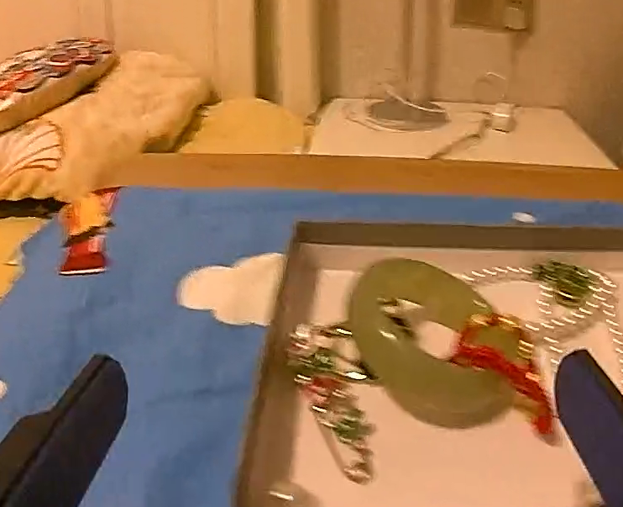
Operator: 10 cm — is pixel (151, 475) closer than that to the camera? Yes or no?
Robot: no
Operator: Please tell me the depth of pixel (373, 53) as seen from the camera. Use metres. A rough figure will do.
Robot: 0.99 m
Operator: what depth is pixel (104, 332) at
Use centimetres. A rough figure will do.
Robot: 25 cm
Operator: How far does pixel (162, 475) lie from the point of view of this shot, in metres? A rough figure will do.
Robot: 0.18 m
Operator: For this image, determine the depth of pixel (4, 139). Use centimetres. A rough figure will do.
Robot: 70 cm
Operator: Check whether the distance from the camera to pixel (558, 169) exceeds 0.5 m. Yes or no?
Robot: no
